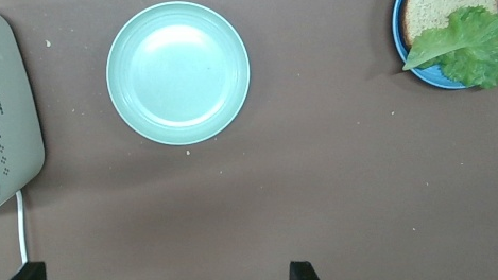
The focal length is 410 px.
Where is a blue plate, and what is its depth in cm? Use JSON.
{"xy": [178, 59], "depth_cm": 58.5}
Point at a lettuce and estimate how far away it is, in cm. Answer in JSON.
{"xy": [476, 51], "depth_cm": 56.8}
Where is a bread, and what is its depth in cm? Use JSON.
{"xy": [429, 3], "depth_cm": 57.7}
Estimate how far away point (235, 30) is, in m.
0.59
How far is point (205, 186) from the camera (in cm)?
62.2
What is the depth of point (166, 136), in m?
0.59
